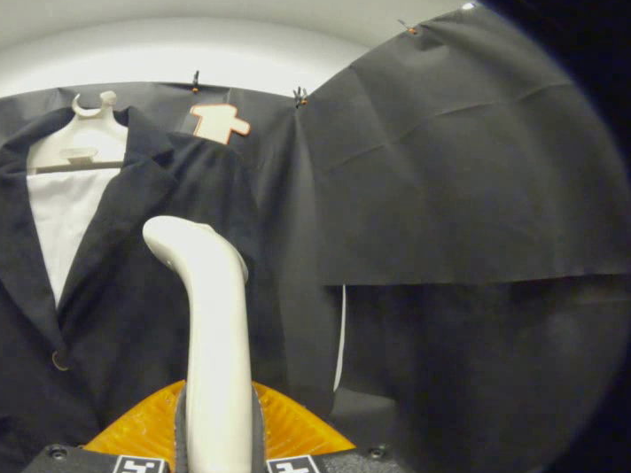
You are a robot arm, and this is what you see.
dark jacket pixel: [92, 300]
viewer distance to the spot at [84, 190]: 21 centimeters
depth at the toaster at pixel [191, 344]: not in view
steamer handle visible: yes
